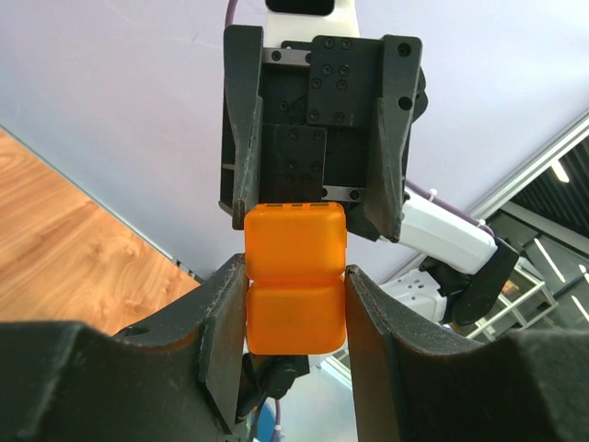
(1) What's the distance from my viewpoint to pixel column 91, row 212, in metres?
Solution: About 0.55 metres.
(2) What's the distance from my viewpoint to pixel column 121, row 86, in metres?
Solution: About 0.60 metres.
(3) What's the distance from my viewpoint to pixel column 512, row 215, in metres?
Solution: About 4.57 metres.
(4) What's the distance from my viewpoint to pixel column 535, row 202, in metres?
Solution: About 4.39 metres.
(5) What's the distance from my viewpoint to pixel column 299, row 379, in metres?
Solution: About 0.69 metres.
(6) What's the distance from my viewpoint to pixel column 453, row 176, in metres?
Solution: About 0.73 metres.
